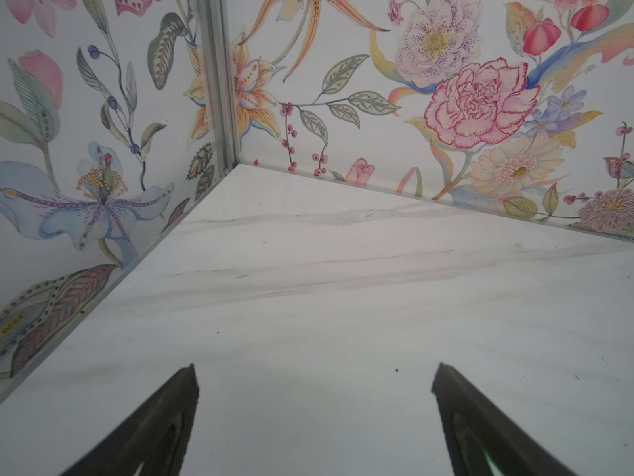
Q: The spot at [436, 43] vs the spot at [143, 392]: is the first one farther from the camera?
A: Yes
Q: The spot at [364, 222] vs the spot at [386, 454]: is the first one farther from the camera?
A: Yes
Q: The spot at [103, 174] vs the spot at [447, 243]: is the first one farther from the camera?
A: No
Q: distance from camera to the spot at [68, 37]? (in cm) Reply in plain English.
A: Approximately 25.2cm.
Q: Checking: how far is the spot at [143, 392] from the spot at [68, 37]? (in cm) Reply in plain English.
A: Straight line: 31.6cm.
